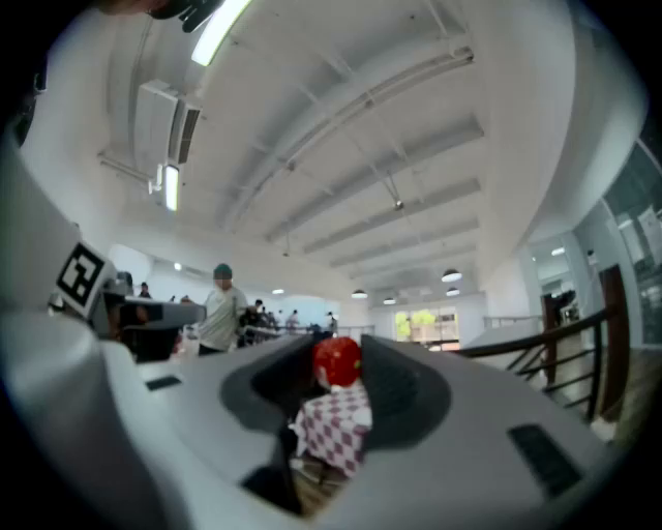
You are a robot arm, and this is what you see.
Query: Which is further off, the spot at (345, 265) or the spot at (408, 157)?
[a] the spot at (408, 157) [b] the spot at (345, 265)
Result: b
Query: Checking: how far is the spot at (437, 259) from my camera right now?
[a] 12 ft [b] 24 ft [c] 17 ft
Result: c
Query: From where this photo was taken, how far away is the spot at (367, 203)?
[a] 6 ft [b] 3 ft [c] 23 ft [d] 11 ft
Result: d
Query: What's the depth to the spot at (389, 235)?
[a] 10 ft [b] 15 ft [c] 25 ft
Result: b
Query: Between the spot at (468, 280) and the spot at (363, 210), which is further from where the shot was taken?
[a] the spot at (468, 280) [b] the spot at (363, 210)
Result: a
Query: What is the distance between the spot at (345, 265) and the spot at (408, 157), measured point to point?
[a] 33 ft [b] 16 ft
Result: b
